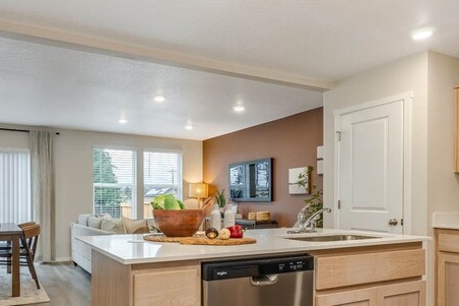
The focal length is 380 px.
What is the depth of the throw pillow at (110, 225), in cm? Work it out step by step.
Endpoints: (100, 225), (123, 229)
True size: about 29.6 cm
Size in pixels = sqrt((123 - 100)^2 + (229 - 225)^2) = 23 px
Depth = focal length * true size / size in pixels = 380 * 29.6 / 23 = 489.0 cm
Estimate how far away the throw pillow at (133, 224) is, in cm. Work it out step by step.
Endpoints: (121, 225), (148, 225)
True size: about 33.8 cm
Size in pixels = 148 - 121 = 27 px
Depth = focal length * true size / size in pixels = 380 * 33.8 / 27 = 475.7 cm
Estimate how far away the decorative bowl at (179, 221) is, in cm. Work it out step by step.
Endpoints: (153, 216), (205, 216)
True size: about 30.3 cm
Size in pixels = 205 - 153 = 52 px
Depth = focal length * true size / size in pixels = 380 * 30.3 / 52 = 221.4 cm
